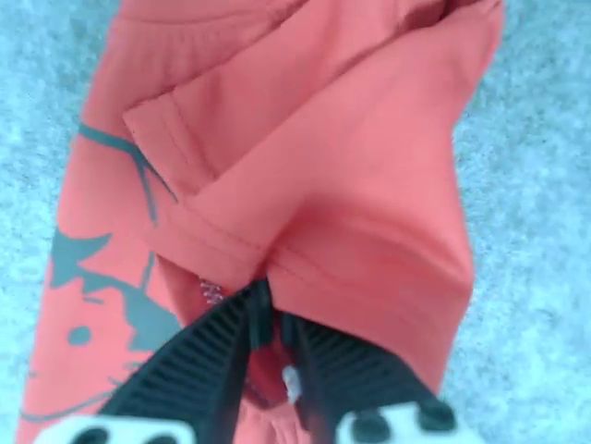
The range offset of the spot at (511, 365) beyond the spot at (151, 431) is 99 millimeters.
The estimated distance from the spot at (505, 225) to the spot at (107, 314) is 156 millimeters.
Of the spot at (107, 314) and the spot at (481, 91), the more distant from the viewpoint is the spot at (107, 314).
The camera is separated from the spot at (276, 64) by 127 millimeters.
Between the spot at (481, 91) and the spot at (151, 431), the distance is 138 millimeters.
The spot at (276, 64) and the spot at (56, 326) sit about 128 millimeters from each other.
